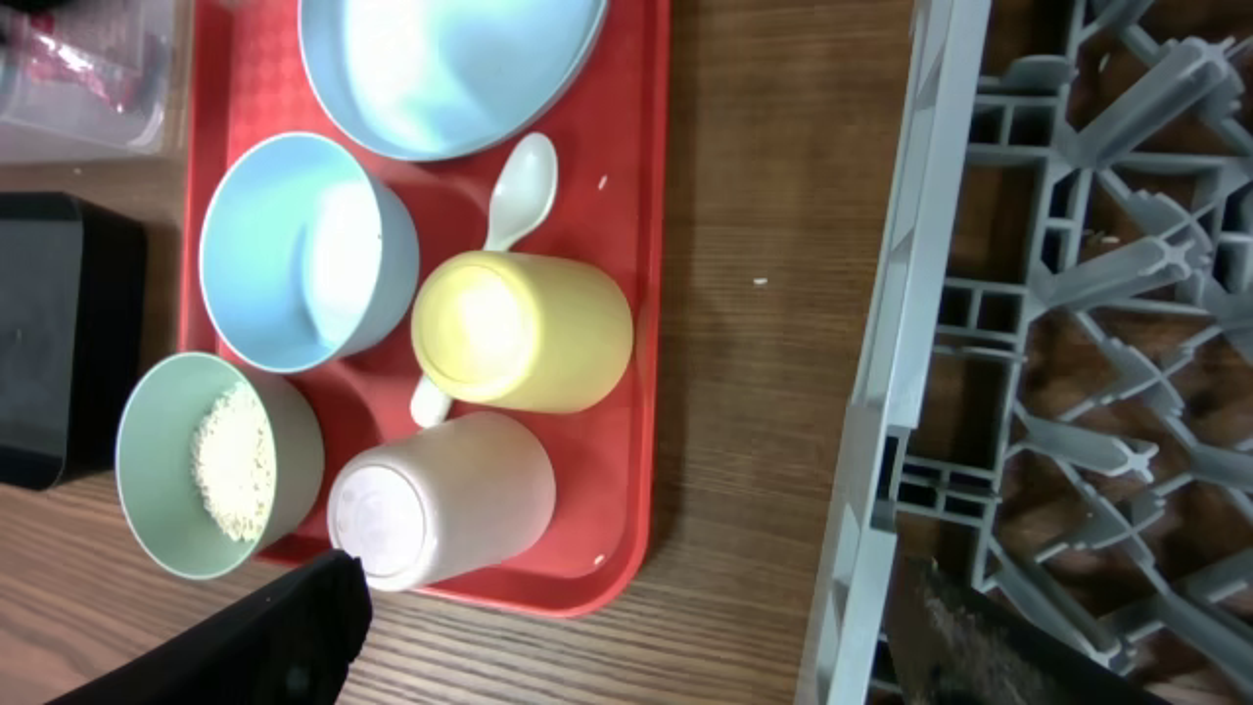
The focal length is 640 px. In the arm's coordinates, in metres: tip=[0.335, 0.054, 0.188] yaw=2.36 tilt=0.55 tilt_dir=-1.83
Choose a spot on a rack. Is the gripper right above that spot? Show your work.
Rack: pixel (1060, 294)
Where the gripper would land: (753, 447)
Gap right in the image ≈ 0.110 m
Gap up in the image ≈ 0.061 m
Image right, in the arm's axes = (cos(yaw), sin(yaw)) = (cos(2.36), sin(2.36)) = (-0.710, 0.704)
Image up, in the arm's axes = (-sin(yaw), cos(yaw)) = (-0.704, -0.710)
Move = gap right × image right + gap up × image up = 0.110 × (-0.710, 0.704) + 0.061 × (-0.704, -0.710) = (-0.121, 0.034) m
New position = tip + move = (0.335, 0.054) + (-0.121, 0.034) = (0.214, 0.088) m
Length of the move = √((-0.121)² + 0.034²) = 0.126 m
Lined up (within 0.02 m)? 0.126 ≥ 0.02, so no
